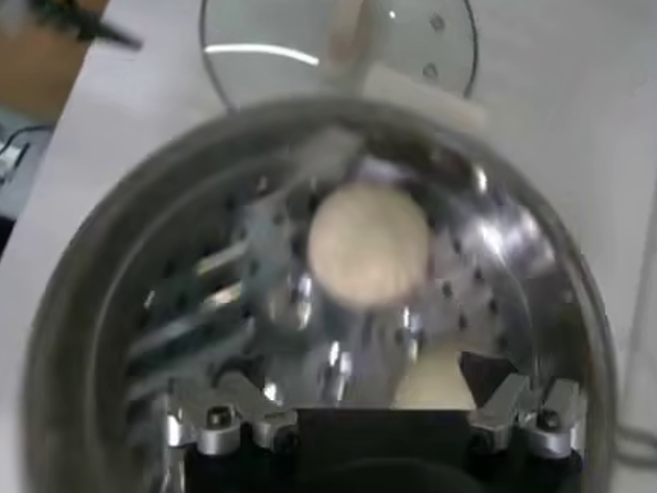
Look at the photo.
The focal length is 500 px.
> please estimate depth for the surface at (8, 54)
1.182 m, roughly.
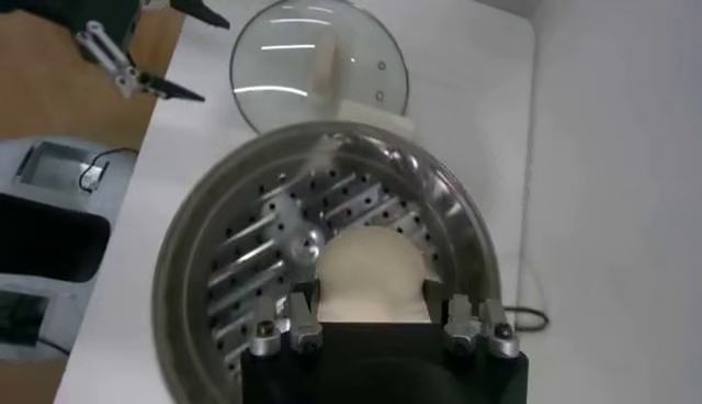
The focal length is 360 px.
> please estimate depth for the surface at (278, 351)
0.146 m, roughly.
